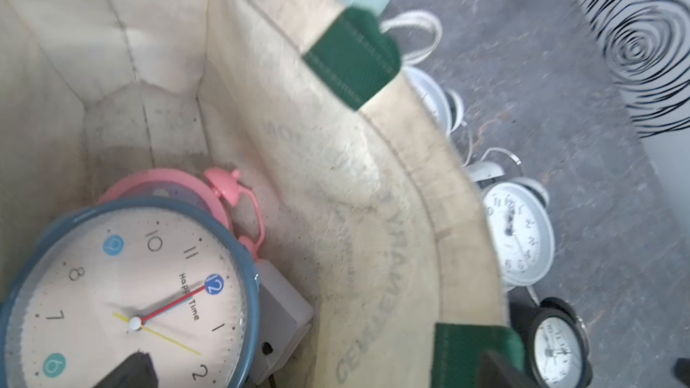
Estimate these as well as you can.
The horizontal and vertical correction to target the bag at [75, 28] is 14 centimeters to the left and 6 centimeters up.
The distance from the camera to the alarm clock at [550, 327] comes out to 36 centimeters.
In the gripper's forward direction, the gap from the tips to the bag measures 15 centimeters.
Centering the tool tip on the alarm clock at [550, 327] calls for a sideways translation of 24 centimeters to the right.
